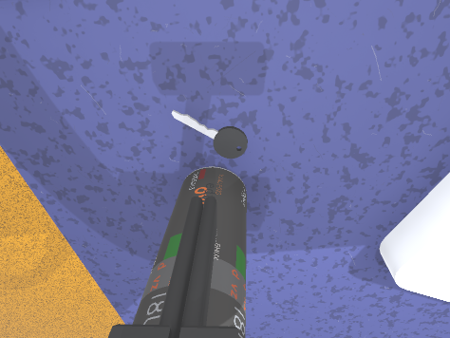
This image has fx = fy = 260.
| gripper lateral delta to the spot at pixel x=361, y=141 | Right: 11 cm |
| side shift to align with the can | Right: 1 cm |
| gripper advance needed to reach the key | 7 cm |
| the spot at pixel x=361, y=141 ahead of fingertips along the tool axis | 7 cm |
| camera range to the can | 14 cm |
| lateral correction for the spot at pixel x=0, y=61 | Left |
